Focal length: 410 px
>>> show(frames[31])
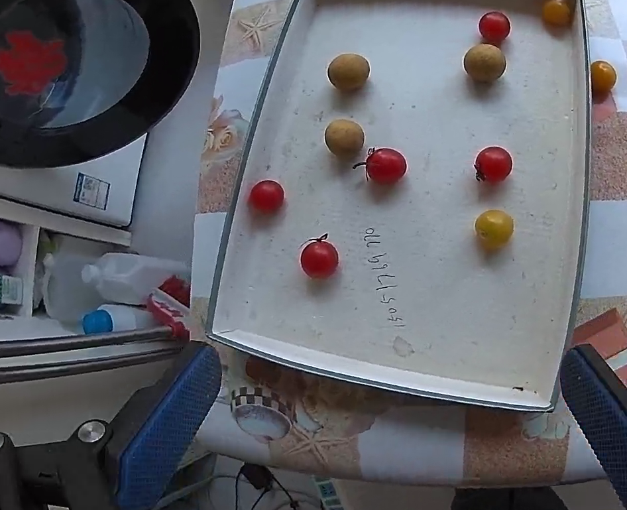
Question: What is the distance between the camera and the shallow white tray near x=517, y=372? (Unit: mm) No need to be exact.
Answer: 213

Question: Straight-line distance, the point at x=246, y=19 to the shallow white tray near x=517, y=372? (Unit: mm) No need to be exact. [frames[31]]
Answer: 346

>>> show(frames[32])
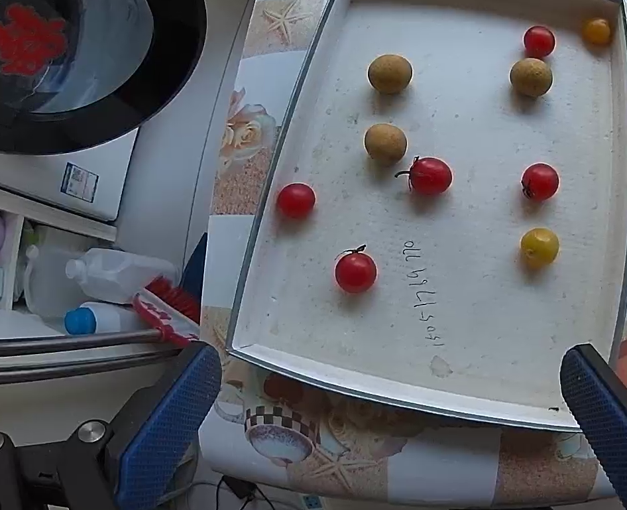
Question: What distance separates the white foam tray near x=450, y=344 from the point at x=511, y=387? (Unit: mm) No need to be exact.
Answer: 45

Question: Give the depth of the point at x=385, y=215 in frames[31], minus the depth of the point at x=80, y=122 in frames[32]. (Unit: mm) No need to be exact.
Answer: -424

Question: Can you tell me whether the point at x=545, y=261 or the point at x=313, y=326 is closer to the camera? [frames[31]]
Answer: point at x=545, y=261

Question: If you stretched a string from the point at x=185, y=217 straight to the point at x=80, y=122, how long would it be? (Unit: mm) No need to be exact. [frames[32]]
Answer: 341

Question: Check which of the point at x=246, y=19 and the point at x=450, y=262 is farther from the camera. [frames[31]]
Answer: point at x=246, y=19

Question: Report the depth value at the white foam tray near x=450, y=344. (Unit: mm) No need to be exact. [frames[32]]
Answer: 219

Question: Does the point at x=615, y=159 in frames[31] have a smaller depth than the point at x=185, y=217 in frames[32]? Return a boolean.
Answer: true

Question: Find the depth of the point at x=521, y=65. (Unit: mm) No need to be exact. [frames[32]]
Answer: 207

